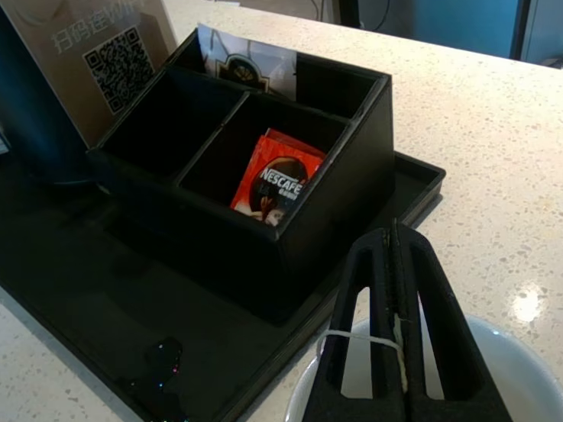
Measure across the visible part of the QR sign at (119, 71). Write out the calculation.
True size ≈ 4.3 cm
Edges: (97, 84), (148, 56)
Size in pixels = √((148 - 97)² + (84 - 56)²) = 58 px
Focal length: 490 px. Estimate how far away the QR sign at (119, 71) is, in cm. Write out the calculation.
Distance = focal length × true size / size in pixels = 490 × 4.3 / 58 = 36.3 cm
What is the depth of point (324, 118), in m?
0.284
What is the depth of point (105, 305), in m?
0.315
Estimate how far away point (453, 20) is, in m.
1.498
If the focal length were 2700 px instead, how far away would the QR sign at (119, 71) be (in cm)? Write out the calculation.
Distance = focal length × true size / size in pixels = 2700 × 4.3 / 58 = 200.2 cm
